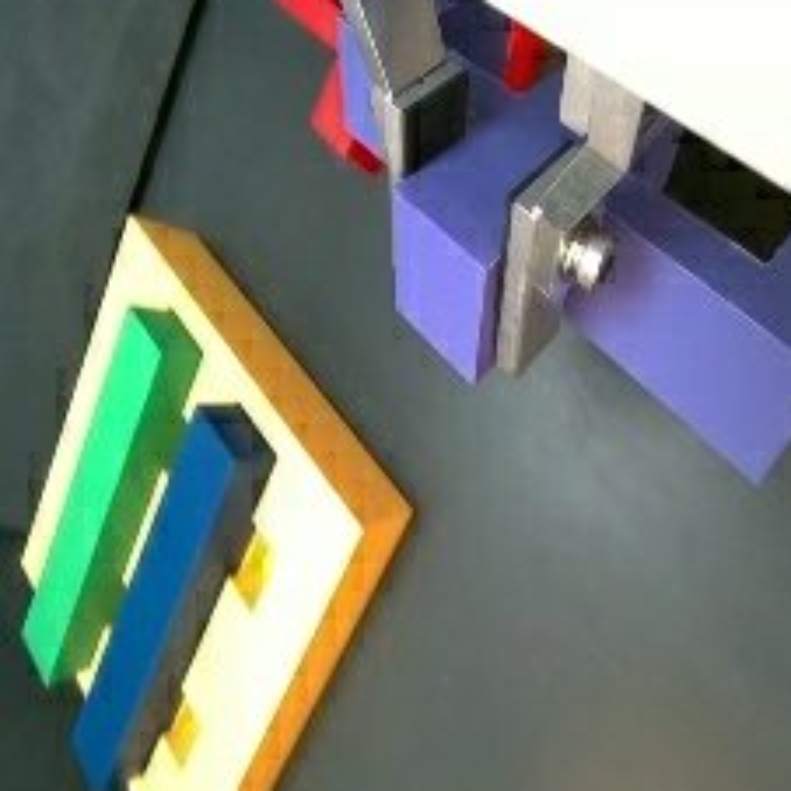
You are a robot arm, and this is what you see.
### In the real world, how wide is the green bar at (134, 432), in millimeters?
44

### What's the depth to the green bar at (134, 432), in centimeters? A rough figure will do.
31

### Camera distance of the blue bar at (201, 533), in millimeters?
285

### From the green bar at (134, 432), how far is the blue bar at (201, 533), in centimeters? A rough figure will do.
7

